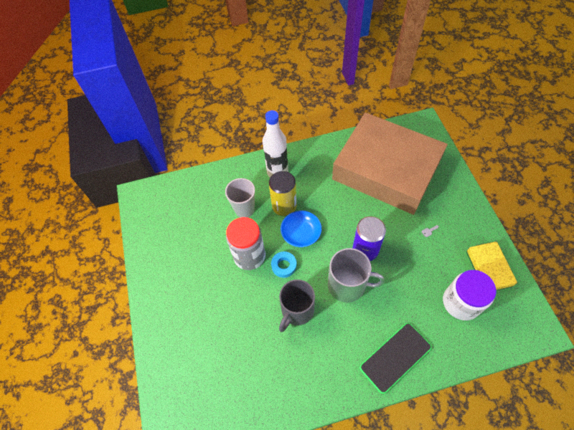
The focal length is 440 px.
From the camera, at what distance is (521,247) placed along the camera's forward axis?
82.93 inches

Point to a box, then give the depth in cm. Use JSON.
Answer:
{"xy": [388, 162], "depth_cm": 114.4}

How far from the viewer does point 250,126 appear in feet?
8.324

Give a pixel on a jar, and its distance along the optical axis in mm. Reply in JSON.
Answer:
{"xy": [469, 294], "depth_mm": 936}

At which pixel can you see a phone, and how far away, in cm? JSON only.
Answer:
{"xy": [395, 357], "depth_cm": 97.3}

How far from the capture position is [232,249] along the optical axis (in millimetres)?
1004

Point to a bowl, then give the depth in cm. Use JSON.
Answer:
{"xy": [300, 228], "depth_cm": 114.2}

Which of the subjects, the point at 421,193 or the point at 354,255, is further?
the point at 421,193

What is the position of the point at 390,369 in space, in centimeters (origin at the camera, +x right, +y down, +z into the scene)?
(22.6, 33.8, 96.2)

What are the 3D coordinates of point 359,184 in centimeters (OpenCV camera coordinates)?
(19.1, -8.1, 116.8)

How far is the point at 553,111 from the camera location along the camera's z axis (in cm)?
250.0

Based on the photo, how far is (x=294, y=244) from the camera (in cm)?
110.4

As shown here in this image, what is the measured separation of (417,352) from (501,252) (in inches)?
12.82

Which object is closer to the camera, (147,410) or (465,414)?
(147,410)

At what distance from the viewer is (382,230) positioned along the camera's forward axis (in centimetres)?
100.0

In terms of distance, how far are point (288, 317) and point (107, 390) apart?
1.302 metres

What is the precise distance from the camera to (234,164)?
125.5 centimetres

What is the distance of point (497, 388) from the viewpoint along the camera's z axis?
5.941ft

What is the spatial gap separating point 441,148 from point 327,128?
1396mm

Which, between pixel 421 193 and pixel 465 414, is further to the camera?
pixel 465 414

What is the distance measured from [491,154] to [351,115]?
794mm
